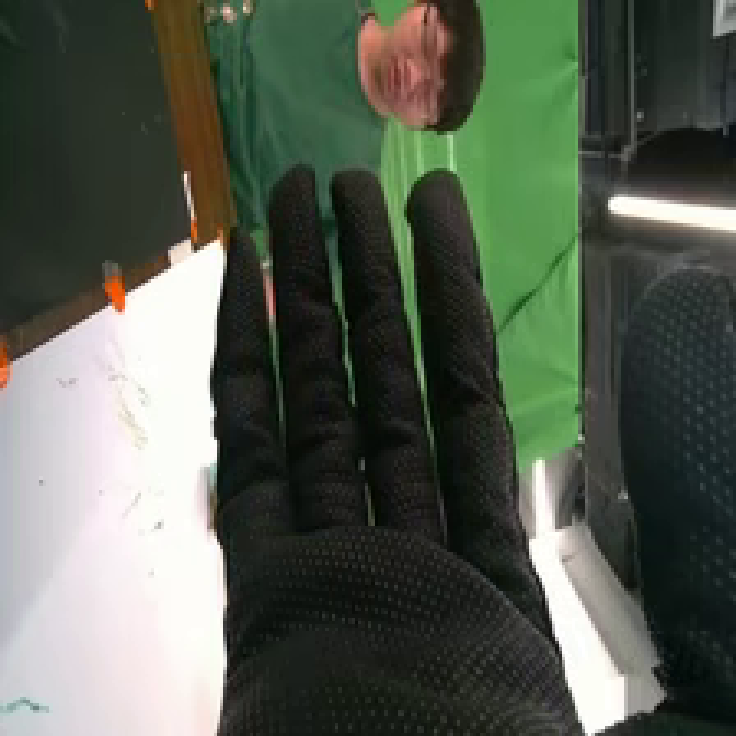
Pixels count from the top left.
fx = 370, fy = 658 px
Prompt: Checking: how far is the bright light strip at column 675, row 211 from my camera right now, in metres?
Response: 1.78 meters

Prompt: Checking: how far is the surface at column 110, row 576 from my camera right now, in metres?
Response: 0.19 meters

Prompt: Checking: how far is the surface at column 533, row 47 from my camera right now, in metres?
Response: 1.25 meters

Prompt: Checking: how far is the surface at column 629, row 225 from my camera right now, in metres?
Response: 2.22 meters

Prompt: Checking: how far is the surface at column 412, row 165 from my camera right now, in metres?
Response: 1.29 meters

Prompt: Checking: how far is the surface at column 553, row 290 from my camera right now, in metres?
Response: 1.41 meters

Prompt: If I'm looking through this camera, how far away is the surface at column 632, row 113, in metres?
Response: 2.11 meters

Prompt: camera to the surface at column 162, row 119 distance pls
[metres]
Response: 0.29 meters

